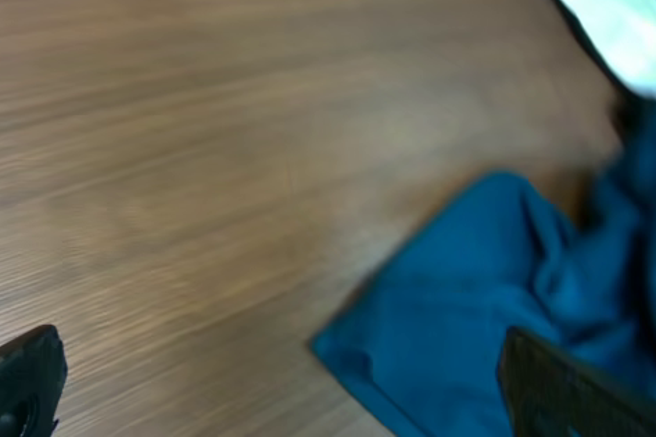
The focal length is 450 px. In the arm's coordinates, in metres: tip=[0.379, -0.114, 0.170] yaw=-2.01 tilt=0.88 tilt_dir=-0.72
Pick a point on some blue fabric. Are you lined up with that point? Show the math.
Blue fabric: at (615, 289)
Spot straight below the gripper: (179, 357)
Gap right in the image ≈ 0.343 m
Gap up in the image ≈ 0.057 m
Image right, in the arm's axes = (cos(yaw), sin(yaw)) = (cos(-2.01), sin(-2.01)) = (-0.425, -0.905)
Image up, in the arm's axes = (-sin(yaw), cos(yaw)) = (0.905, -0.425)
Move = gap right * image right + gap up * image up = 0.343 * (-0.425, -0.905) + 0.057 * (0.905, -0.425) = (-0.094, -0.335) m
Goal = tip + move = (0.379, -0.114) + (-0.094, -0.335) = (0.285, -0.449) m
Distance to move = sqrt((-0.094)^2 + (-0.335)^2) = 0.348 m
Lined up (within 0.02 m)? 0.348 >= 0.02, so no
